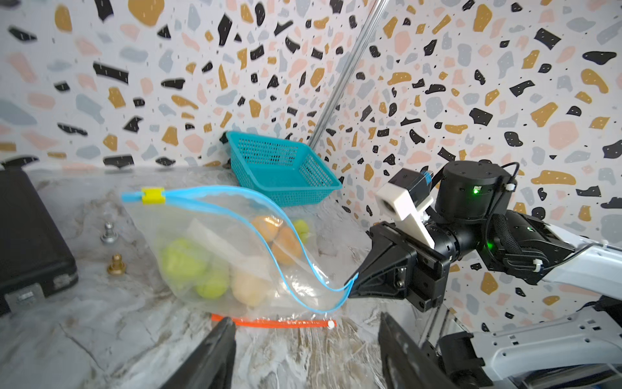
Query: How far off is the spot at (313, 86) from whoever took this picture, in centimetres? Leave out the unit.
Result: 78.8
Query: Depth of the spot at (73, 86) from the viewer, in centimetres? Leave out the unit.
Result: 39.0
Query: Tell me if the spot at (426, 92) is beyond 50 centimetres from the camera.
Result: yes
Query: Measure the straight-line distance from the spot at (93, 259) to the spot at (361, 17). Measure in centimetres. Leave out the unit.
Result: 93.4
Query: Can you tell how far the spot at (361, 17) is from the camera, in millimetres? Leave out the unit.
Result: 731
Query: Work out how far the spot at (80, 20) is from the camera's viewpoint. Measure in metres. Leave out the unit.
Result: 0.352
